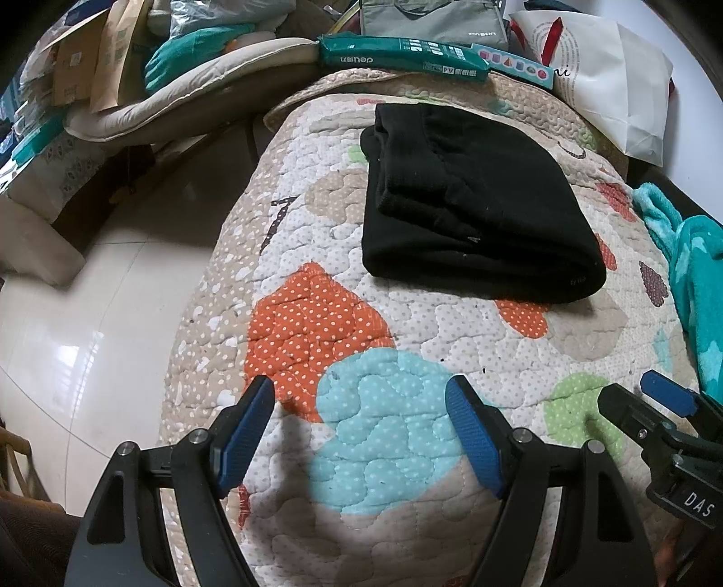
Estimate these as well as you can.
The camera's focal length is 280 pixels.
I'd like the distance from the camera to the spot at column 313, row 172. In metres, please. About 0.236 metres
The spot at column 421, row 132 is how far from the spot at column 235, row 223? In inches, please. About 7.1 inches
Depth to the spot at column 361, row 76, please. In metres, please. About 0.376 metres
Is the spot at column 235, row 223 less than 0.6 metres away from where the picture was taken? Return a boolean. True
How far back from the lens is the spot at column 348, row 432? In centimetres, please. About 12.2 centimetres
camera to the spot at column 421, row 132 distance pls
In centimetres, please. About 17.6 centimetres
